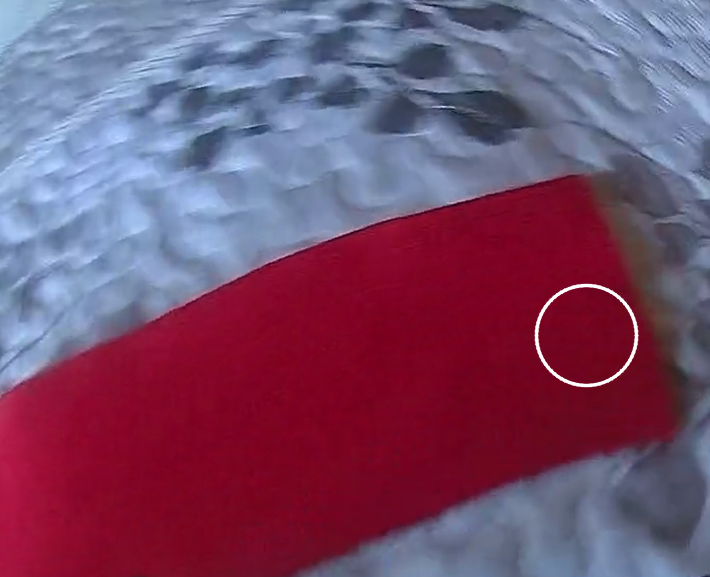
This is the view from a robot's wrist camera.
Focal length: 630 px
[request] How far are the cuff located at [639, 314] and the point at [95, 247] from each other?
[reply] Around 20.5 centimetres.
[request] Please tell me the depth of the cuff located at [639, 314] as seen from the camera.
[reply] Around 15.6 centimetres.
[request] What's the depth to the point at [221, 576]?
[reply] Around 16.4 centimetres.
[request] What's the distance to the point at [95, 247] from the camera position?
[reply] Around 24.3 centimetres.
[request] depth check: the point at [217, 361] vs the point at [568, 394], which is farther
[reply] The point at [217, 361].
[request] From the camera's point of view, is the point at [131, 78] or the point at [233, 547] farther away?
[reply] The point at [131, 78].
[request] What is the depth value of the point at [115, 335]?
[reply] Around 21.7 centimetres.
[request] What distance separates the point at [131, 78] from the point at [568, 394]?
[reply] Around 25.7 centimetres.
